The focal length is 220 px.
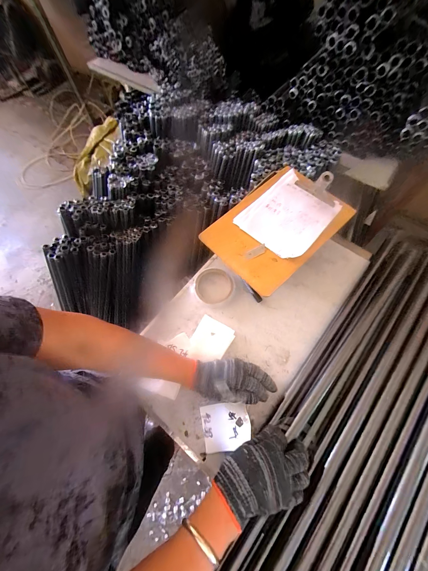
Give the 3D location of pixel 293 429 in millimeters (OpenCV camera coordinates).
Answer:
(139, 251, 386)

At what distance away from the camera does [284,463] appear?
32.2 centimetres

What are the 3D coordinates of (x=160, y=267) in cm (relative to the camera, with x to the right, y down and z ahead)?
(-17.1, -5.7, 71.4)

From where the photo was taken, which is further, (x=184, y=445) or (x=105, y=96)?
(x=105, y=96)

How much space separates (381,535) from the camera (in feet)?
1.06

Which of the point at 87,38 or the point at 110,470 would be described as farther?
the point at 87,38

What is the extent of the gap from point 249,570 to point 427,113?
969mm

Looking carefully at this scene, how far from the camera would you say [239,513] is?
29.0 cm

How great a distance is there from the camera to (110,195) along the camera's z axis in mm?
687

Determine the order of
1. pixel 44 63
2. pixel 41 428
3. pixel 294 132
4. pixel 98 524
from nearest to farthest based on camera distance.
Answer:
pixel 41 428
pixel 98 524
pixel 294 132
pixel 44 63

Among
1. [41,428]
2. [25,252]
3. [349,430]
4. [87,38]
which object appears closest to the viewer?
[41,428]

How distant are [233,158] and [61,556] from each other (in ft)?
2.77

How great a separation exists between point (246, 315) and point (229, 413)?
0.20 m

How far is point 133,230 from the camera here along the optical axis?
67.1cm

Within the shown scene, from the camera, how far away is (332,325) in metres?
0.48

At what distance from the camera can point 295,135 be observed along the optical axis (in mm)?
668

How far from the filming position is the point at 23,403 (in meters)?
0.20

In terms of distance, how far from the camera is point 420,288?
1.595ft

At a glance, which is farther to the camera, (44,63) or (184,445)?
(44,63)

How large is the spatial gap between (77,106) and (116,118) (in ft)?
2.65

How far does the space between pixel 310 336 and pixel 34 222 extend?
2.00m

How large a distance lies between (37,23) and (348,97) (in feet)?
7.28

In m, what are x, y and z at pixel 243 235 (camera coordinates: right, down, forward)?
(0.061, -0.102, 0.454)
